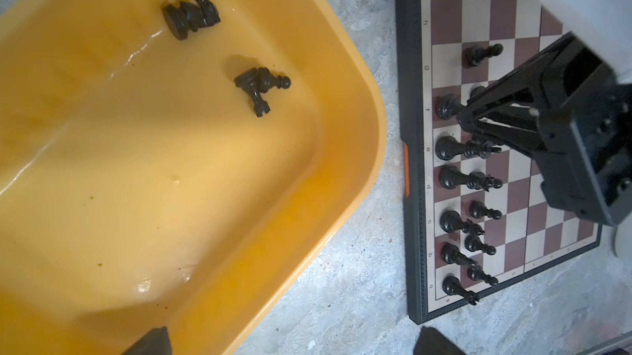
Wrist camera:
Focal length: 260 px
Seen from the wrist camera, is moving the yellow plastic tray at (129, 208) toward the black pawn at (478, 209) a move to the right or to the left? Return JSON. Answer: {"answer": "right"}
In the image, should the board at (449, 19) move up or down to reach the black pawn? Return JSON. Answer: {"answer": "down"}
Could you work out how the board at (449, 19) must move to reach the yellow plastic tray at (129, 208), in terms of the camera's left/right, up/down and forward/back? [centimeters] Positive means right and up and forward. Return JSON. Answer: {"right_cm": -23.6, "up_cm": -14.0, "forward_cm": -3.7}
